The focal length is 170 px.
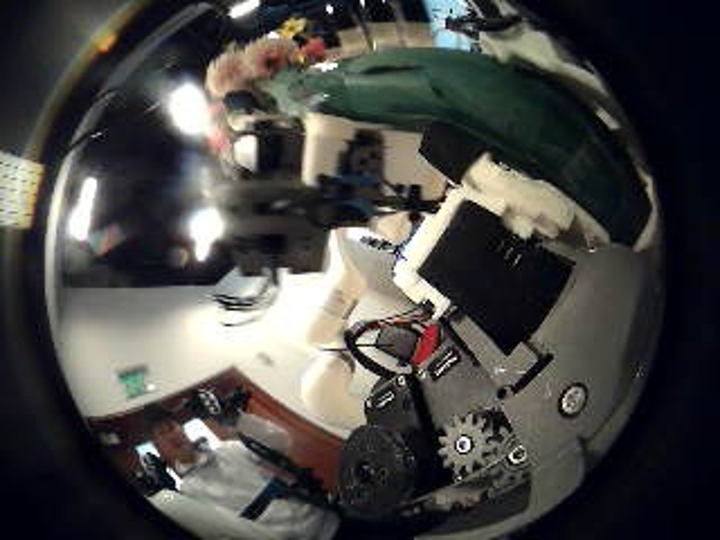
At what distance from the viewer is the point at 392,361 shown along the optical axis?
2.007 m

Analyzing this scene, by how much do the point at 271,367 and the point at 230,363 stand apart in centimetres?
41.2

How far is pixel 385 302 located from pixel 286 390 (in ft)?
6.153

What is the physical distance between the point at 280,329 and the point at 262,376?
609 mm

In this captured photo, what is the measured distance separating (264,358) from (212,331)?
2.300ft

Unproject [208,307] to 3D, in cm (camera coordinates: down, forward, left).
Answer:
(52.3, 171.1, 188.5)

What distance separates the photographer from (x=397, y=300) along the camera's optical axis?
2.716 m

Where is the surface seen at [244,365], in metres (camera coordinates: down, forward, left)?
(0.964, 1.312, 1.076)

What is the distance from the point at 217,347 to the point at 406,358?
2172 mm

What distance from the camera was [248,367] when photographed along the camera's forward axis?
1.312 meters

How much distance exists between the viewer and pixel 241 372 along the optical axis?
4.064ft

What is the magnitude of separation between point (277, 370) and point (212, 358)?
2.240 feet

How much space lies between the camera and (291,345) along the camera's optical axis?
1.705m

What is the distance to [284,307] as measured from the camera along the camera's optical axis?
2.111 m

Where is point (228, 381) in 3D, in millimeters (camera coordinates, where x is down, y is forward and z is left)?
(1012, 1077, 1115)

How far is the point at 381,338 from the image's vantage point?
2.109 meters

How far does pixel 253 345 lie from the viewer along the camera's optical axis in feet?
5.065

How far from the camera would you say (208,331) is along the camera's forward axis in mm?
1434
